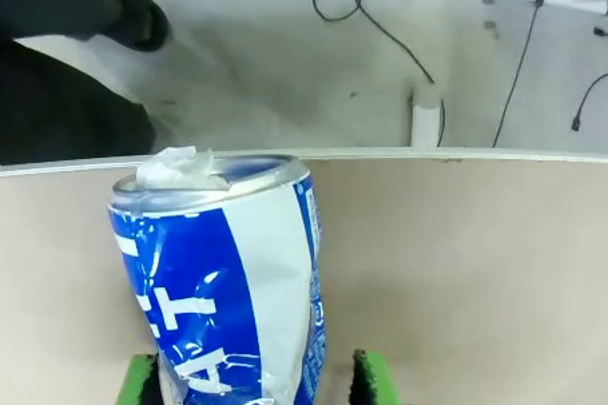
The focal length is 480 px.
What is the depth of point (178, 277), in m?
0.11
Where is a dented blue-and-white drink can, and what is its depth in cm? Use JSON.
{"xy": [225, 349], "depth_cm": 11.4}
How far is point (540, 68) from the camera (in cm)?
87.5
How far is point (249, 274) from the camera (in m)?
0.11
